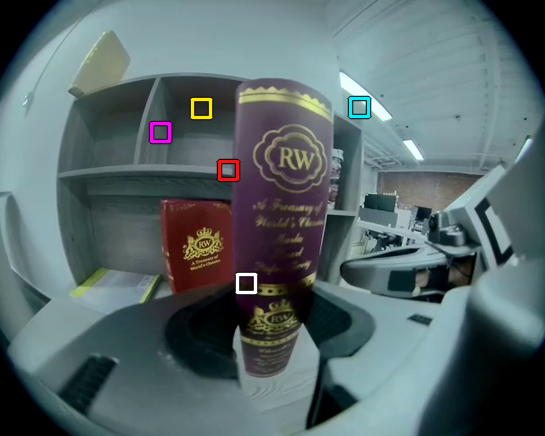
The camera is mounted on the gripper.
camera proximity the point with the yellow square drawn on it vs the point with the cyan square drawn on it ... The point with the yellow square drawn on it
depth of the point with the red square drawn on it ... 22.6 cm
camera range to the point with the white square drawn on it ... 5.0 cm
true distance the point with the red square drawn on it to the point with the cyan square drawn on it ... 295.5 cm
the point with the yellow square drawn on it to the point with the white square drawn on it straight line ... 43.8 cm
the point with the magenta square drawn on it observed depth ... 21.8 cm
